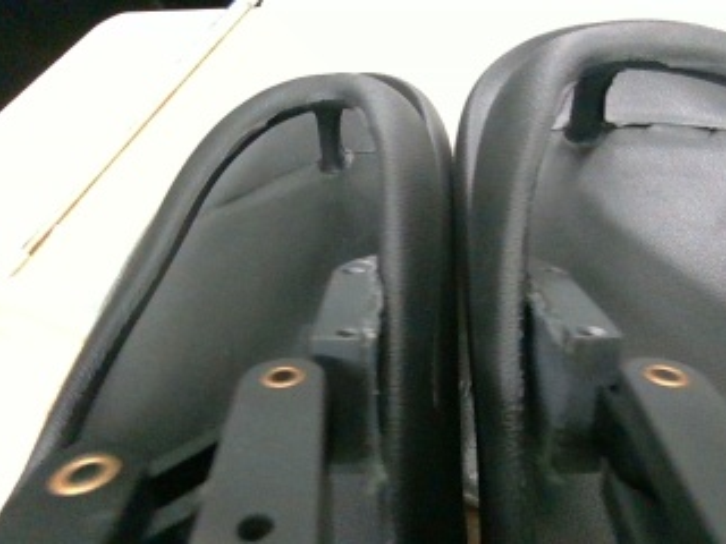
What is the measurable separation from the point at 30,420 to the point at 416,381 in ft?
0.602

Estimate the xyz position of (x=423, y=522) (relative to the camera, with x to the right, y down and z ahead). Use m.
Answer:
(0.010, 0.041, 0.081)

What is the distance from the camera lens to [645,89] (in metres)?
0.155

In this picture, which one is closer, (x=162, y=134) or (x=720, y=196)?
(x=720, y=196)

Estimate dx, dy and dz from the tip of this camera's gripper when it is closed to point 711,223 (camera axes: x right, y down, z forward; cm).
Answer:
(8.1, -2.0, 2.1)

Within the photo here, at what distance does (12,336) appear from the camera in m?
0.234

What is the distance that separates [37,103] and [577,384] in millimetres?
425

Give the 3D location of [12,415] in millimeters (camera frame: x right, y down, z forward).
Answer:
(-138, 57, 207)

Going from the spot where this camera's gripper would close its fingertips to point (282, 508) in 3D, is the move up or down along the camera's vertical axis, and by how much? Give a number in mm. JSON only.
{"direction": "down", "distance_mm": 17}

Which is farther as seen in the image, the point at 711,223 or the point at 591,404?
the point at 711,223

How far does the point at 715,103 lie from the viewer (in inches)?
5.97

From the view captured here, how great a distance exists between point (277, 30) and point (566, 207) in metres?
0.240

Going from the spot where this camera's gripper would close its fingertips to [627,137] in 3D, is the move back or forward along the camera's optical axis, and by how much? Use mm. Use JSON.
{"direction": "forward", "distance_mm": 48}

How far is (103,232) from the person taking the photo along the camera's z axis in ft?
0.821

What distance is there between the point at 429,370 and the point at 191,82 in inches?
11.26

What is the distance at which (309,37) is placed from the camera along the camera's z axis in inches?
11.81

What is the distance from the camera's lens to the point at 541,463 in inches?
3.04

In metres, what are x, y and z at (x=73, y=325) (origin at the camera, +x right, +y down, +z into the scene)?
(-0.123, 0.023, 0.221)

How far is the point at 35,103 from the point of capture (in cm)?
37.4

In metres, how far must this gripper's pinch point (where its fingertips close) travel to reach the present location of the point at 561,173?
0.081

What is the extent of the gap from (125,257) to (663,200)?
0.718ft

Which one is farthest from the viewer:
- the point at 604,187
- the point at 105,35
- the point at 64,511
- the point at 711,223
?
the point at 105,35

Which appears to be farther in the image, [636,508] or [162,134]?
[162,134]

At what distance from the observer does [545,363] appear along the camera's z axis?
75 millimetres

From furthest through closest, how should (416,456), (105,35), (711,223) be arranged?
(105,35) → (711,223) → (416,456)

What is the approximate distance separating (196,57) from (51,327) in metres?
0.193

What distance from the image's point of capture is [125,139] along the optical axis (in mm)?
299
